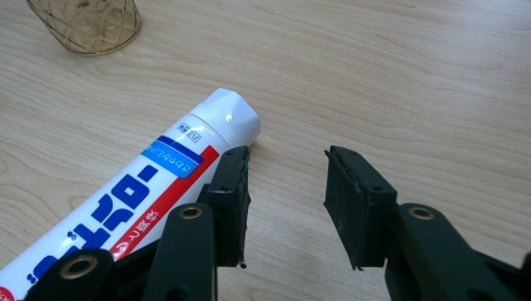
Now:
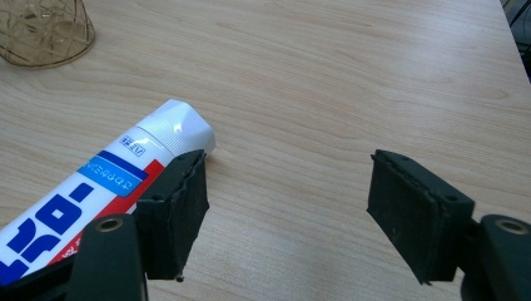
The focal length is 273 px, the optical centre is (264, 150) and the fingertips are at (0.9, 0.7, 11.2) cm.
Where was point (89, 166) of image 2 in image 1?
[152, 150]
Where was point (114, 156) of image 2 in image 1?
[173, 141]
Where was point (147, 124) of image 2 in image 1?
[200, 112]
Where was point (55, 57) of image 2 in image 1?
[108, 44]
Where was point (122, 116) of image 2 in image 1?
[170, 101]
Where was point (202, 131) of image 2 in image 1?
[250, 119]
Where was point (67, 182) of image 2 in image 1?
[134, 163]
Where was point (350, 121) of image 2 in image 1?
[388, 108]
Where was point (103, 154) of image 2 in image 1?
[163, 139]
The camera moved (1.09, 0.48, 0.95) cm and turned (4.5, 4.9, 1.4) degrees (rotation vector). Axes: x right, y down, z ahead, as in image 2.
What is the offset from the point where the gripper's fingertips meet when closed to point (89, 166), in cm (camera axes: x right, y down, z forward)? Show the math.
In image 1: (152, 150)
Lens distortion: small
With the camera's turn undone = (152, 150) rotated by (-4.5, -4.9, -1.4) degrees = (123, 175)
Parallax in x = 123 − 89 = 34 px
Pixels from centre = 123 − 264 = -141 px
Depth = (focal length × move right − pixels from centre × move ahead) / parallax = (273 × 1.09 − (-141) × 0.95) / 34 = (297.57 − (-133.95)) / 34 = 431.52 / 34 = 12.7 cm
Right of the camera = (x − centre x) × depth / focal length = (89 − 264) × 12.7 / 273 = -8.1 cm
Down from the camera = (y − centre y) × depth / focal length = (166 − 150) × 12.7 / 273 = 0.7 cm
From the fingertips = (right, down, depth) − fingertips = (-8.1, 0.7, 12.7) − (0.9, 0.7, 11.2) = (-9.0, 0.0, 1.5) cm
Between the fingers? no
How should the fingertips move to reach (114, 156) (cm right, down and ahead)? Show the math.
In image 1: (173, 141)
Lens distortion: small
With the camera's turn undone = (173, 141) rotated by (-4.5, -4.9, -1.4) degrees = (146, 165)
Parallax in x = 146 − 114 = 32 px
Pixels from centre = 146 − 264 = -118 px
Depth = (focal length × move right − pixels from centre × move ahead) / parallax = (273 × 1.09 − (-118) × 0.95) / 32 = (297.57 − (-112.1)) / 32 = 409.67 / 32 = 12.8 cm
Right of the camera = (x − centre x) × depth / focal length = (114 − 264) × 12.8 / 273 = -7.0 cm
Down from the camera = (y − centre y) × depth / focal length = (156 − 150) × 12.8 / 273 = 0.3 cm
From the fingertips = (right, down, depth) − fingertips = (-7.0, 0.3, 12.8) − (0.9, 0.7, 11.2) = (-7.9, -0.4, 1.6) cm
Between the fingers? no
